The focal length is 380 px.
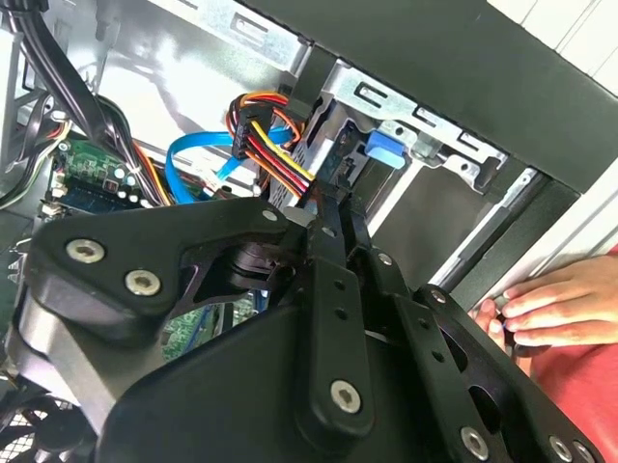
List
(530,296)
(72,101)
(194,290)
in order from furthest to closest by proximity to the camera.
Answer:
(530,296), (72,101), (194,290)

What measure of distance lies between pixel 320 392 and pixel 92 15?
240mm

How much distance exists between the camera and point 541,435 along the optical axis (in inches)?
3.18

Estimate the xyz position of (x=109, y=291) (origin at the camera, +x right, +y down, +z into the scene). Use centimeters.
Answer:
(-3.5, 1.1, 6.7)

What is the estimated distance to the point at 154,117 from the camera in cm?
30.3

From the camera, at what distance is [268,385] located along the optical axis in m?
0.070

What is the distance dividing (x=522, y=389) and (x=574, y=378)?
0.657m

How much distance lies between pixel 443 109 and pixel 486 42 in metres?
0.025

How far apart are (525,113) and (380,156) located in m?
0.056

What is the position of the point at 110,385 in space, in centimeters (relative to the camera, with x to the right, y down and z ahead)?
(-3.4, 2.7, 6.5)

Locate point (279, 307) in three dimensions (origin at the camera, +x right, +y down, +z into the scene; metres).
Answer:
(-0.007, 0.018, 0.090)

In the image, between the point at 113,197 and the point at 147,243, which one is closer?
the point at 147,243

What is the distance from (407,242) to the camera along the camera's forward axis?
10.31 inches

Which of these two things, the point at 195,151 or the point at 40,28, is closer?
the point at 40,28

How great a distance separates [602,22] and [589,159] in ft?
0.717

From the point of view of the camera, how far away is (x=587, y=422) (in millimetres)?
574

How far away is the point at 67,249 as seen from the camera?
0.070 meters

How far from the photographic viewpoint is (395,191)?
178 mm

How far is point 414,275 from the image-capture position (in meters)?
0.242

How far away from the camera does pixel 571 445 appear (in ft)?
0.270

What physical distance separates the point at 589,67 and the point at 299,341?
1.187 ft

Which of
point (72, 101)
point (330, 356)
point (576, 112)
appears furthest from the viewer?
point (72, 101)

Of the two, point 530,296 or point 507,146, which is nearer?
point 507,146
